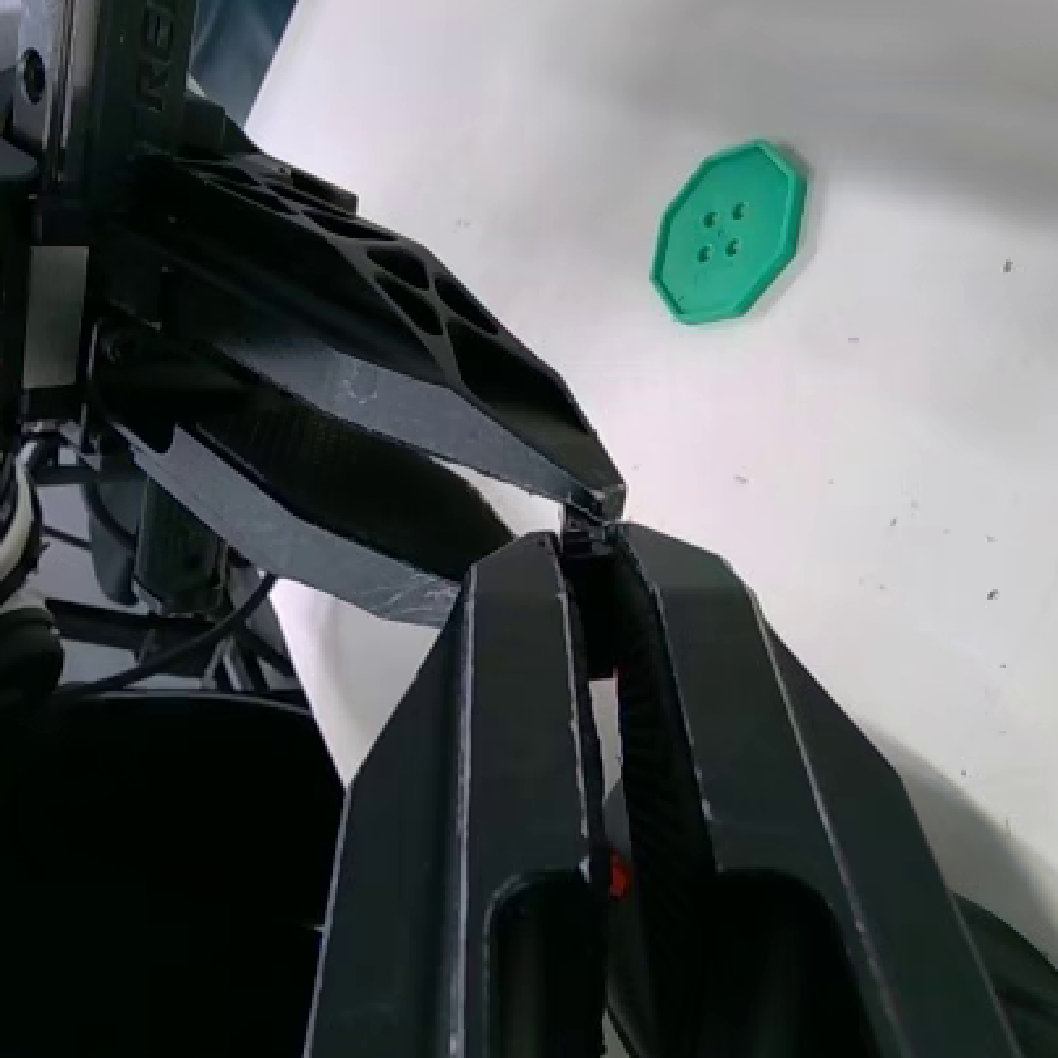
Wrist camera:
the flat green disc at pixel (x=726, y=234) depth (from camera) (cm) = 25.3
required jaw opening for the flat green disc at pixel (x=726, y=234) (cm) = 4.6
